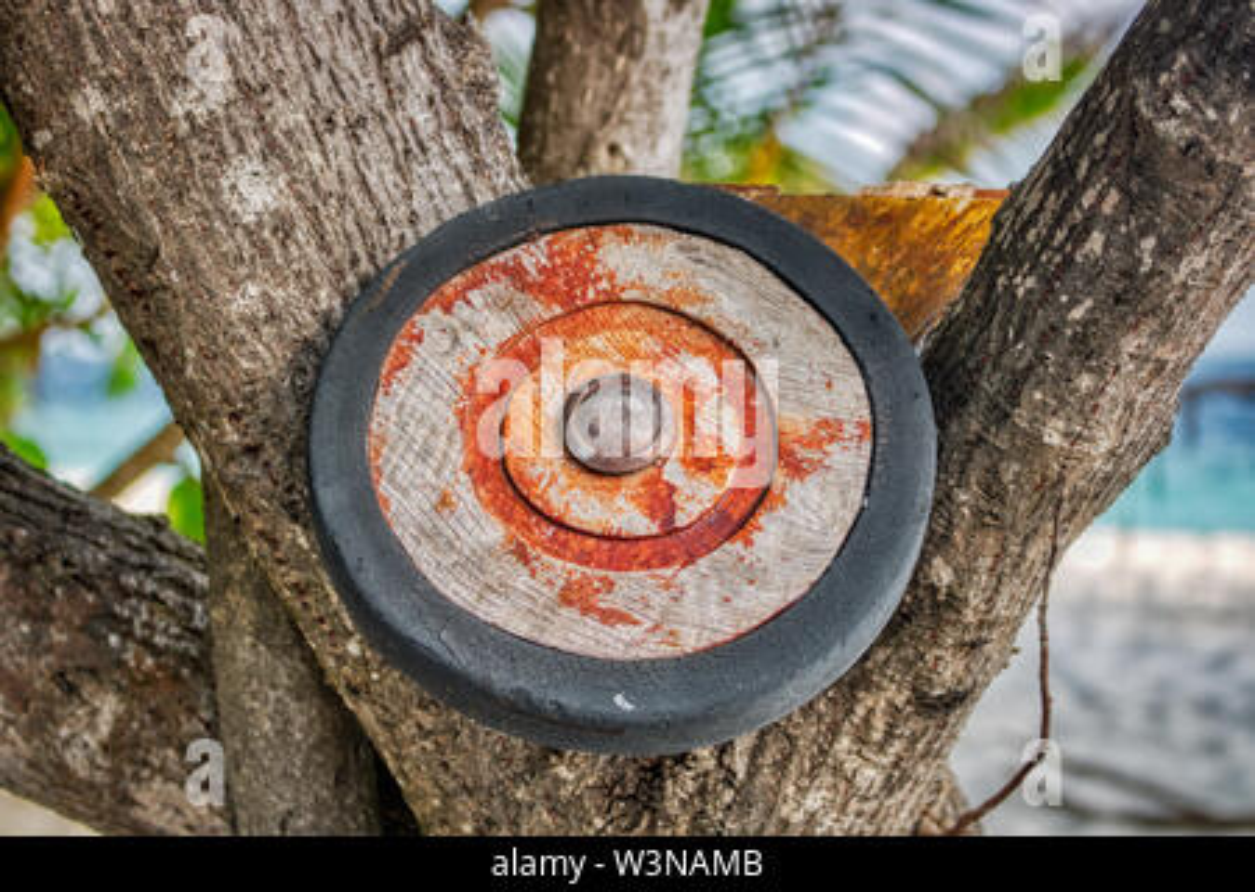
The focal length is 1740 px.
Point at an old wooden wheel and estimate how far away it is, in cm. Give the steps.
Pixel: (623, 464)
Opposite edges: (310, 447), (930, 480)
Span in pixels = sqrt((930 - 310)**2 + (480 - 447)**2) = 621 px
Physical span ~ 20.0 cm
Distance = focal length * physical span / span in pixels = 1740 * 20.0 / 621 = 56.0 cm
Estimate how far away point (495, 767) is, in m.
0.617
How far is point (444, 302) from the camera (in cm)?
58.0
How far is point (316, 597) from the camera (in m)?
0.605
